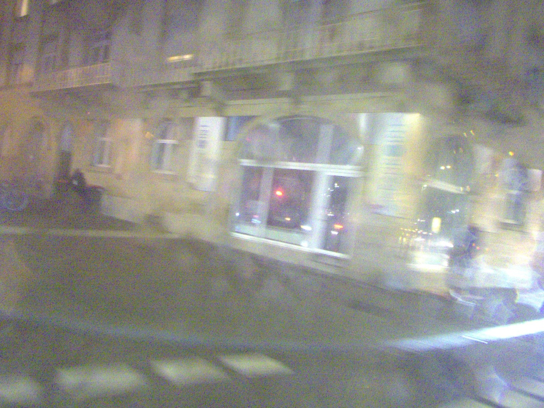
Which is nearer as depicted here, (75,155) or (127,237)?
(127,237)

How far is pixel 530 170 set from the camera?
1091 cm

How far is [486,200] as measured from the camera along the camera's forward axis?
30.9 ft

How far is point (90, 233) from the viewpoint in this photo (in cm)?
844

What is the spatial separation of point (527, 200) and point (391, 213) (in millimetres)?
6831

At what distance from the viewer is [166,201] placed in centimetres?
1121

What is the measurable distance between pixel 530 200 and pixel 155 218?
12566 mm

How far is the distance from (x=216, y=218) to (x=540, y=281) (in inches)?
456

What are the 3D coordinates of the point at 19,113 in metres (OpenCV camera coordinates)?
(-13.13, -4.52, 17.53)

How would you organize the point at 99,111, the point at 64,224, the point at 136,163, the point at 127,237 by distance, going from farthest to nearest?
the point at 99,111 > the point at 136,163 > the point at 64,224 > the point at 127,237

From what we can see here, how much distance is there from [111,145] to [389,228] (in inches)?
446

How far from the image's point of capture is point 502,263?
1032cm

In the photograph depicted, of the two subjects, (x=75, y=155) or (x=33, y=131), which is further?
(x=33, y=131)

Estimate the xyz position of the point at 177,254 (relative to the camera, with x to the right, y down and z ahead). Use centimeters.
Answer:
(-211, 108, 748)

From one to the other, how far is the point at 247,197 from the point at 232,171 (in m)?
2.25

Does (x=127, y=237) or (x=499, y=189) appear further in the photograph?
(x=499, y=189)

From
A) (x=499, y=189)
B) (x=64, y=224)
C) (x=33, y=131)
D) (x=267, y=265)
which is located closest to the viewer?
(x=267, y=265)

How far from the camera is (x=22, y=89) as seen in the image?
17423 mm

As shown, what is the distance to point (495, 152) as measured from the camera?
9.49 meters

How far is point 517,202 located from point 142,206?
12.7 meters

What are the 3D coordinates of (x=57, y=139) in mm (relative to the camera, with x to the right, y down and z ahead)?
(-9763, -2833, 15291)

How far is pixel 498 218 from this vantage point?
9.93 metres

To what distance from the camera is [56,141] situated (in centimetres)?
1531
